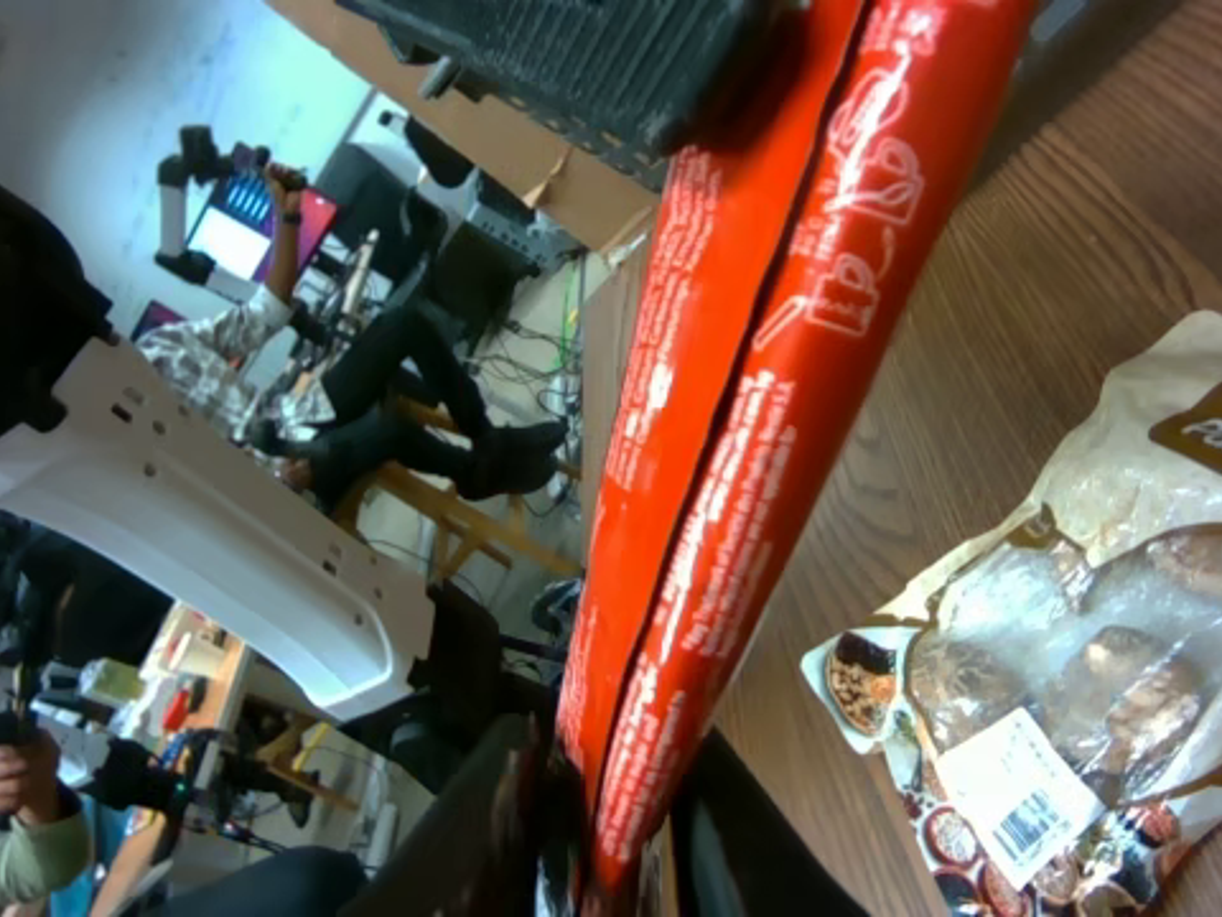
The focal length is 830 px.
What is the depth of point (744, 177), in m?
0.062
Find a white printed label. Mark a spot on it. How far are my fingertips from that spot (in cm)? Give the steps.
Where the fingertips would meet: at (612, 758), depth ≈ 9.5 cm
White printed label: at (1019, 793), depth ≈ 27.0 cm
Forward = object depth - fingertip depth = 27.0 - 9.5 = 17.5 cm
Right of the fingertips ≈ 13.4 cm
Down from the fingertips ≈ 7.7 cm
Total distance = √(forward² + right² + down²) = √(17.5² + 13.4² + 7.7²) = 23.3 cm
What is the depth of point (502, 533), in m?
2.225
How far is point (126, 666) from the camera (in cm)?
175.2
